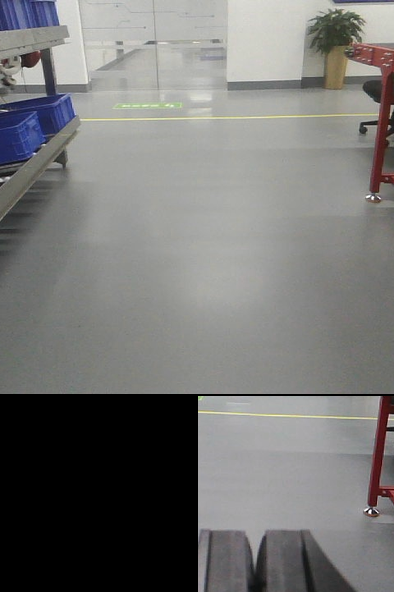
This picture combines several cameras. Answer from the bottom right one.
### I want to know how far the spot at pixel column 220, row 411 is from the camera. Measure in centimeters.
Approx. 383.7 centimeters

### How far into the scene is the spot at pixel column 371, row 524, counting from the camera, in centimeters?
Approx. 211.0 centimeters

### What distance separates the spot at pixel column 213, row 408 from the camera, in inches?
Approx. 154.2 inches

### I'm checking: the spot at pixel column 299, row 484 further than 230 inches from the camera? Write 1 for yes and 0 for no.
0

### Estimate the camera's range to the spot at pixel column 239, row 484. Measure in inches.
Approx. 94.5 inches

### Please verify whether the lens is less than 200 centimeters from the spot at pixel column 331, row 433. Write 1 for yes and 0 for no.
0

